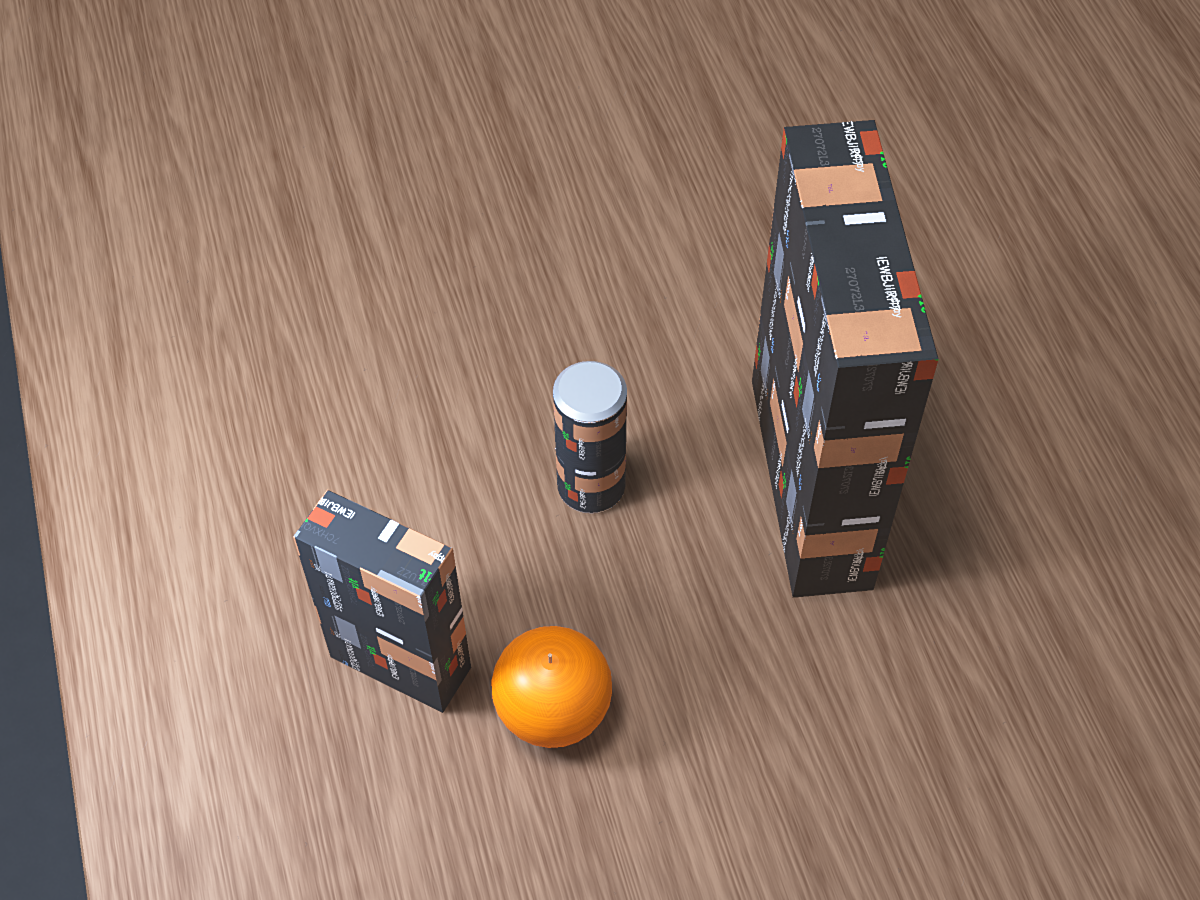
width of the can at (590, 436) in scene: 5.1 centimeters.
